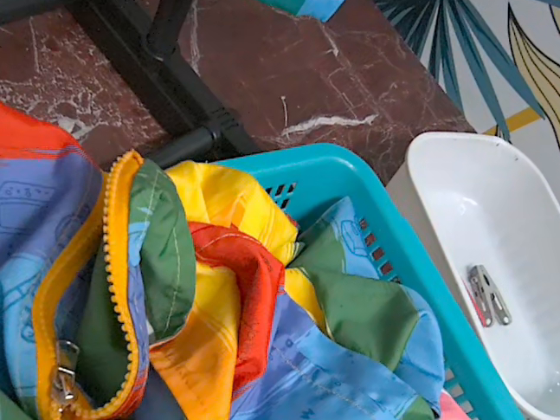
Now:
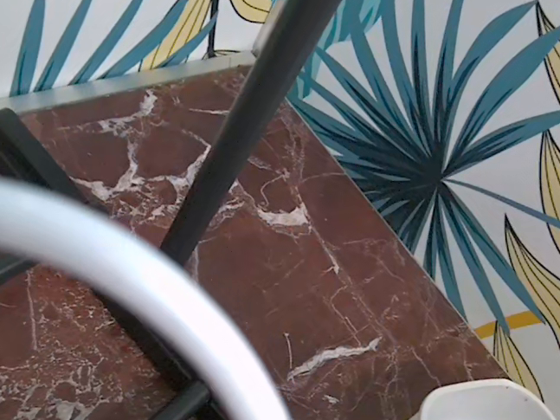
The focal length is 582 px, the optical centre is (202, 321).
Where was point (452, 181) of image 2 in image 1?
out of view
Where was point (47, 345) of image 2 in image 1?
[48, 70]
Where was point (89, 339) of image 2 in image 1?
[89, 71]
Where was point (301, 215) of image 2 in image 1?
hidden
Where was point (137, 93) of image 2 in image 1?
out of view
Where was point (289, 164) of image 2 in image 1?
out of view
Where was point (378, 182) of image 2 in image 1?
out of view
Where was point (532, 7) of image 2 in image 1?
out of view
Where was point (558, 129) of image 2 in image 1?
out of view
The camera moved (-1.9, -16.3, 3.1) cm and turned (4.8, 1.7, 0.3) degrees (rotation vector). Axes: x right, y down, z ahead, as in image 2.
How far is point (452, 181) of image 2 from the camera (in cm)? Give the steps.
Same point in image 1: out of view, so can't triangulate
Depth by eye ≈ 67.4 cm
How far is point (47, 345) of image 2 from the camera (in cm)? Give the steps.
Same point in image 1: (48, 70)
Lens distortion: small, but non-square pixels can throw off triangulation
Depth by eye ≈ 43.9 cm
